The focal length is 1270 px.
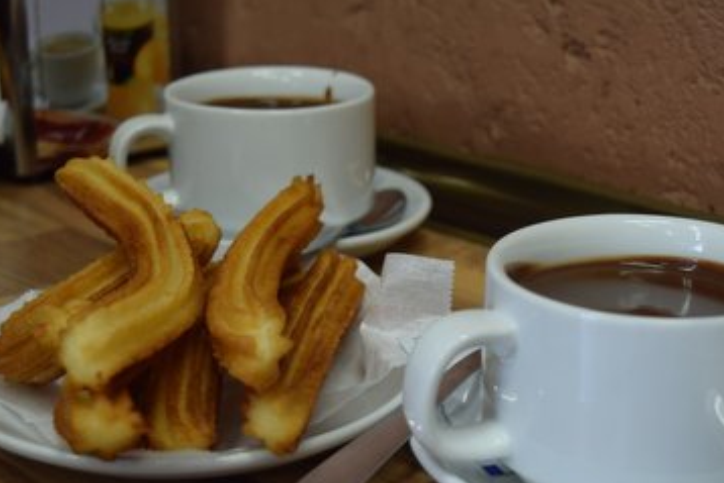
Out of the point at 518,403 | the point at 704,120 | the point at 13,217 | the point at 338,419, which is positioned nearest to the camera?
the point at 518,403

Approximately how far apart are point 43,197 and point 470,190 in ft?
1.04

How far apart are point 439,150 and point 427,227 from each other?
73 mm

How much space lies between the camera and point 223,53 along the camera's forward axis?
3.66 ft

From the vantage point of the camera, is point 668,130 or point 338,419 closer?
point 338,419

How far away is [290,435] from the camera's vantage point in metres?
0.51

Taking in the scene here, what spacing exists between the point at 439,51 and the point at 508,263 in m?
0.46

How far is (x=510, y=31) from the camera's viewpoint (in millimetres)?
872

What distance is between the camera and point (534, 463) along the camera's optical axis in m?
0.46

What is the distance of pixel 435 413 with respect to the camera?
0.47m

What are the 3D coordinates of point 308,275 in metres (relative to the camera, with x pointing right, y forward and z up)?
(-0.03, 0.60, -0.02)

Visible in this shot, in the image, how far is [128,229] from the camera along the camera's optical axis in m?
0.59

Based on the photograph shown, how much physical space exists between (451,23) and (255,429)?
48 cm

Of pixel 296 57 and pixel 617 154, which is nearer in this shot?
pixel 617 154

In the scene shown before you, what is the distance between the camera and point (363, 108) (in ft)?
2.59

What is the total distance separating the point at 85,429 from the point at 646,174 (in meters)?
0.44

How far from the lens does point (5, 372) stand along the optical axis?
1.86 feet

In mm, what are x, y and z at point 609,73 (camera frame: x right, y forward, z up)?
(159, 814, 108)

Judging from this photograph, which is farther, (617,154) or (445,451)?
(617,154)

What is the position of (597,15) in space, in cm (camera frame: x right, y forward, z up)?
(15, 81, 14)

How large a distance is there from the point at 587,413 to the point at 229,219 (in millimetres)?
382

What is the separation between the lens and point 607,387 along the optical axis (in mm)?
436

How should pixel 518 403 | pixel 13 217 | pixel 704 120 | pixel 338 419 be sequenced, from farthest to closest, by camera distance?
pixel 13 217 > pixel 704 120 > pixel 338 419 > pixel 518 403
